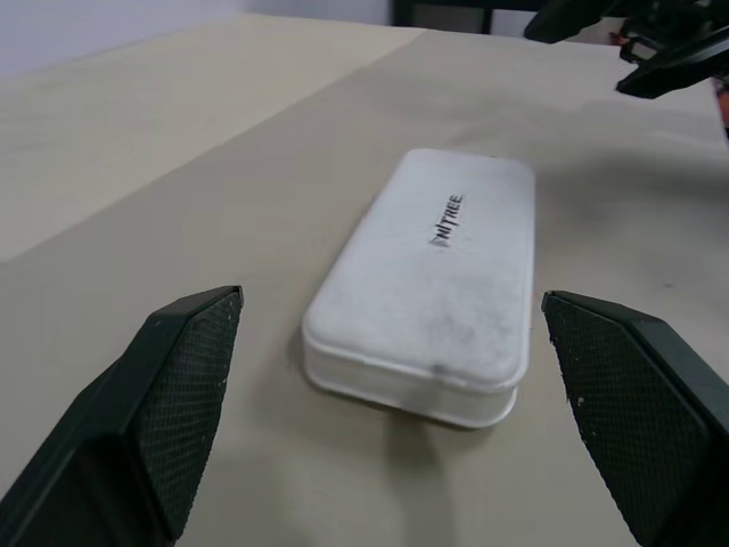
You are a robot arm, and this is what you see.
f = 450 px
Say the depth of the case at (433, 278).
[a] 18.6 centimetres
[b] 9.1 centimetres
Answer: a
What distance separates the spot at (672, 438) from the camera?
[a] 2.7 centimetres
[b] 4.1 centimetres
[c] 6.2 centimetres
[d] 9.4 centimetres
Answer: c
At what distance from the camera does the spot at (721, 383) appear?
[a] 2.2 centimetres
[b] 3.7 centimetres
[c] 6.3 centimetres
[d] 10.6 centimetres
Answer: c
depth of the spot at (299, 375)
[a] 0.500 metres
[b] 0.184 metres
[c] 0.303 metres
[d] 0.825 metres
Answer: b
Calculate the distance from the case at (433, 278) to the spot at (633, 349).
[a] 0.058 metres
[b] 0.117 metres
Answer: b
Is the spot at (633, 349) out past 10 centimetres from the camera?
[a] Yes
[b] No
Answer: b
